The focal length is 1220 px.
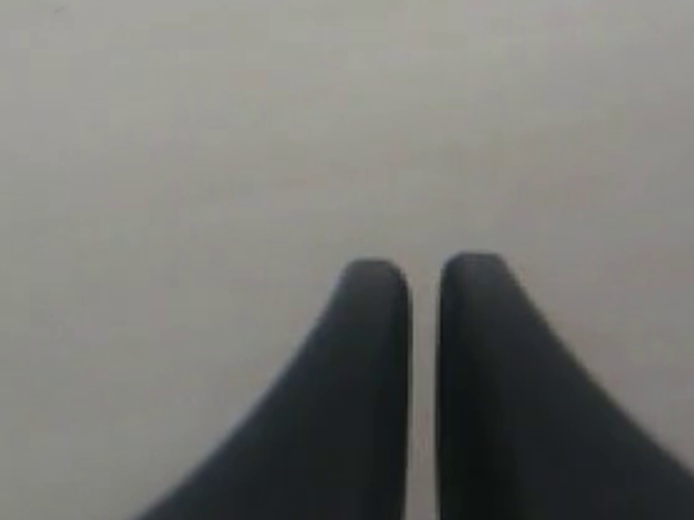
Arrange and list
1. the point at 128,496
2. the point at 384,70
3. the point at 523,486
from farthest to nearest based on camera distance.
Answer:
the point at 384,70
the point at 128,496
the point at 523,486

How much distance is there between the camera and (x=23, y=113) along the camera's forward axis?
0.504 m

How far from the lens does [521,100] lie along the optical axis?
16.84 inches

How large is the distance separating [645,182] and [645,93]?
0.046 metres

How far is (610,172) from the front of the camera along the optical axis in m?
0.390

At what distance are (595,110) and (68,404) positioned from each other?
0.635 feet

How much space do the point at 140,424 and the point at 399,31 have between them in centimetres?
19.3

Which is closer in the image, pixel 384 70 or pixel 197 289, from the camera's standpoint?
pixel 197 289

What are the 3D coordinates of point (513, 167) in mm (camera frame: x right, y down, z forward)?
(55, -30, 403)

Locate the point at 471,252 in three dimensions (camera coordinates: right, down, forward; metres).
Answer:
(0.034, -0.002, 0.339)

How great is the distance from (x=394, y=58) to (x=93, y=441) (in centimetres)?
18.4

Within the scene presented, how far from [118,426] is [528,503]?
0.998 ft

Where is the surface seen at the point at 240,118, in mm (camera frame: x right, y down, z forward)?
(-41, -53, 462)

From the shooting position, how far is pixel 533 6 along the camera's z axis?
0.471m

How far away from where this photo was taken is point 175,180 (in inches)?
17.49

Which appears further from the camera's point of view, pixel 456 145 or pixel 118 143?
pixel 118 143

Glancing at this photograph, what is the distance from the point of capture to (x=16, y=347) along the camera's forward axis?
40.3 cm

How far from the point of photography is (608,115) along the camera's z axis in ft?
1.345

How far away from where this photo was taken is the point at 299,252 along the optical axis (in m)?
0.400

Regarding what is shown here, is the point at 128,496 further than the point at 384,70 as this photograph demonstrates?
No

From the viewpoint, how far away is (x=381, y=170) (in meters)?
0.418

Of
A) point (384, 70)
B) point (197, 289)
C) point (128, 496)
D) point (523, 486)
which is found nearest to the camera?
point (523, 486)

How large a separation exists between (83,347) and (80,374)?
1.0cm
